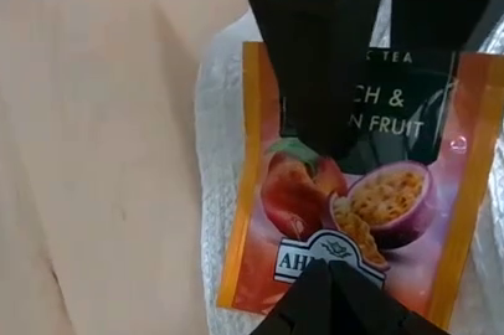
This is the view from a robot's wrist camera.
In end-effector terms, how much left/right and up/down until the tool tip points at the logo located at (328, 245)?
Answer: Left by 0.1 cm, then up by 0.7 cm
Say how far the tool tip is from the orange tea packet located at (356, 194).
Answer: 2.3 cm
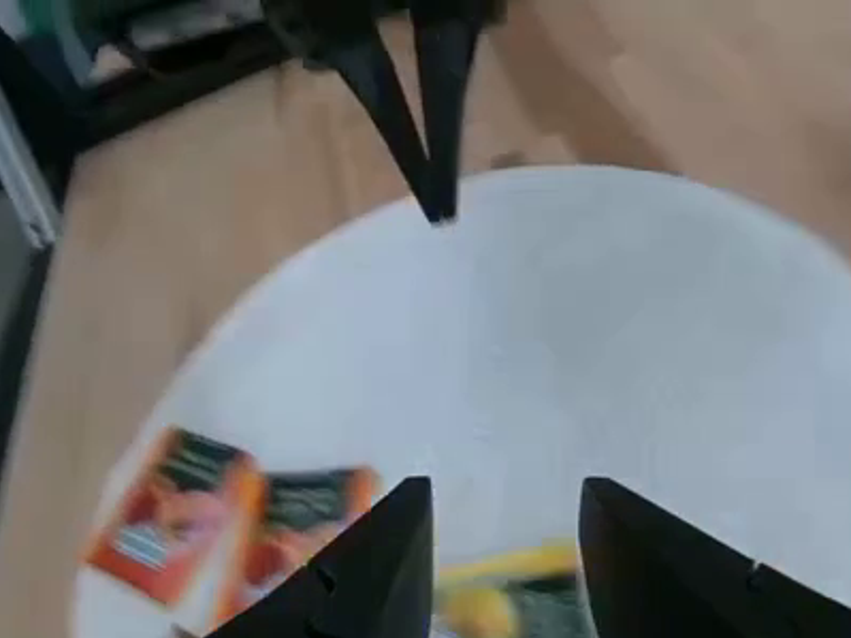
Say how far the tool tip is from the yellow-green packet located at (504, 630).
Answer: 15.0 cm
